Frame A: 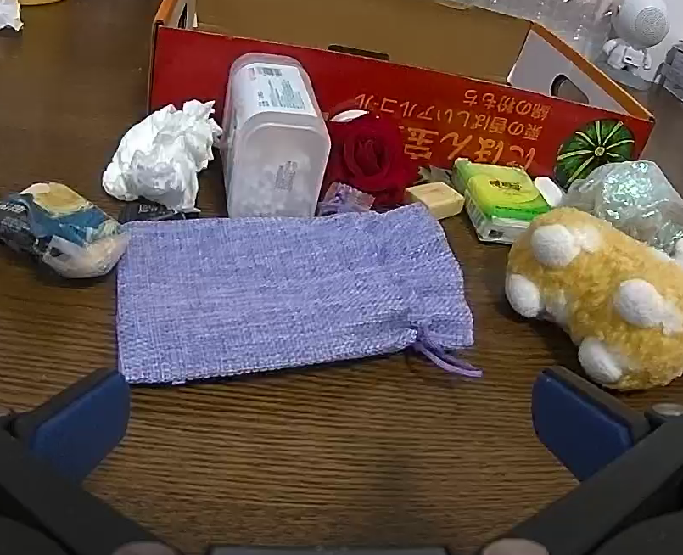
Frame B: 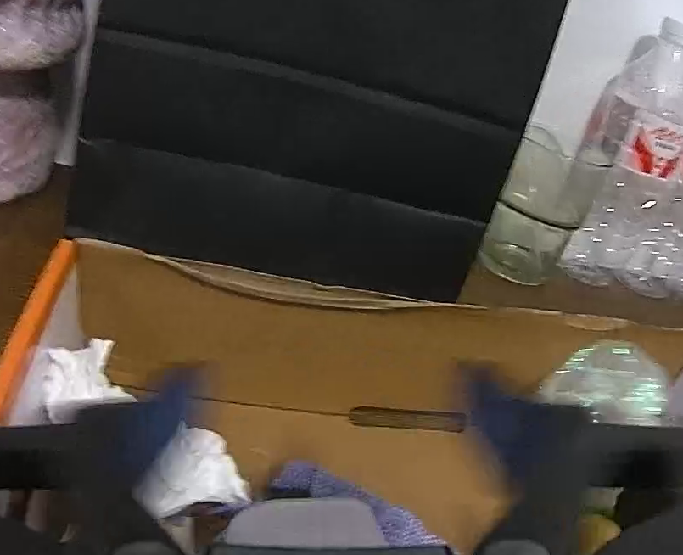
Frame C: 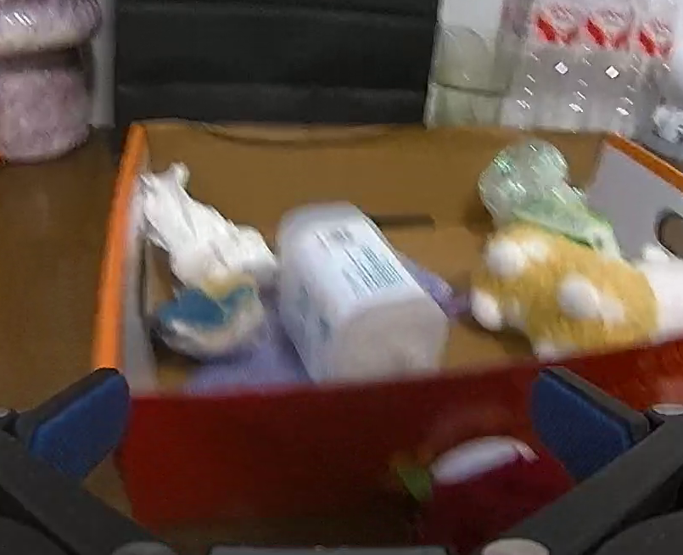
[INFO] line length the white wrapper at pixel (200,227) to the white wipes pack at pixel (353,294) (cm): 11.6
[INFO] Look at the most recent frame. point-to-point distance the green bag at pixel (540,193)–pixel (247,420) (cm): 26.5
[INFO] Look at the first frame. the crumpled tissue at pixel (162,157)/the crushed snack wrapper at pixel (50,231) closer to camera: crushed snack wrapper
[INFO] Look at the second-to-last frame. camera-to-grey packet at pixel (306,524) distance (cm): 15.7
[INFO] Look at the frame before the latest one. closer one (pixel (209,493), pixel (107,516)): pixel (107,516)
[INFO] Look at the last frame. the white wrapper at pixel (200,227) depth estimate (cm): 31.4
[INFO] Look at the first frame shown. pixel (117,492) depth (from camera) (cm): 18.4
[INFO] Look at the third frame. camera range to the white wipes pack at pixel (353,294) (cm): 23.1
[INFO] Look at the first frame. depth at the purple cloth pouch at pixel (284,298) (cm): 24.9
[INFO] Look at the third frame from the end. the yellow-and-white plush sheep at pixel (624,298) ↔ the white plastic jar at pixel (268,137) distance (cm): 16.8
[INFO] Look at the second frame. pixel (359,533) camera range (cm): 15.9
